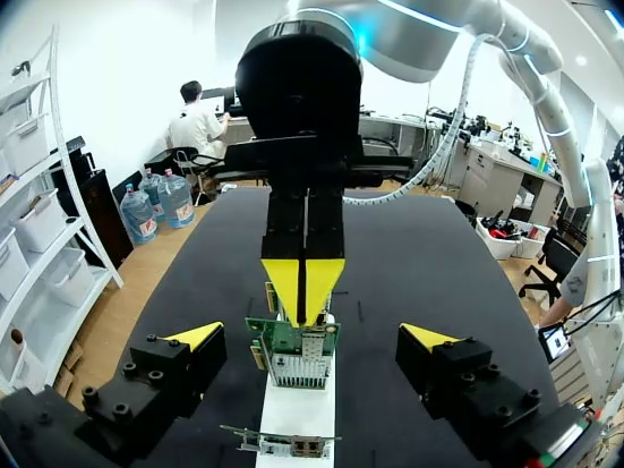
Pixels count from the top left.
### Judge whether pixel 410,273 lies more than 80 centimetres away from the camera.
nope

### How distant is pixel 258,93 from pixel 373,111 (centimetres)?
That's roughly 275.4 centimetres.

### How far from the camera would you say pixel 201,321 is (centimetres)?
Pixel 201,321 sits about 30.8 centimetres away.

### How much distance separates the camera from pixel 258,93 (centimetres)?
The camera is 10.9 centimetres from pixel 258,93.

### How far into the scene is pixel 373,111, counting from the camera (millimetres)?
Pixel 373,111 sits about 2411 millimetres away.

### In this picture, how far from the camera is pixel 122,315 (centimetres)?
Estimated at 104.4 centimetres.

